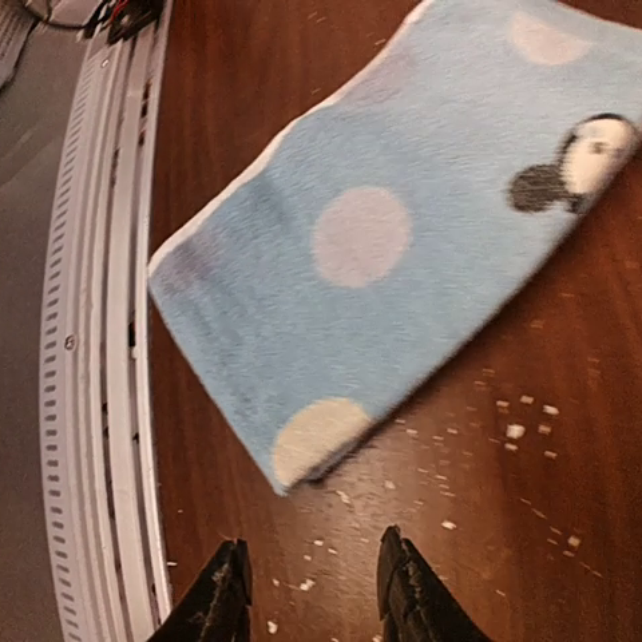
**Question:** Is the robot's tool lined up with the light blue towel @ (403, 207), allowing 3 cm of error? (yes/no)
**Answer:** no

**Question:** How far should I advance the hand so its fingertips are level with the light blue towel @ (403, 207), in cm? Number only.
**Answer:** 11.9

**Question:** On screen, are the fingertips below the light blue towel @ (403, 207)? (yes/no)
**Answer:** yes

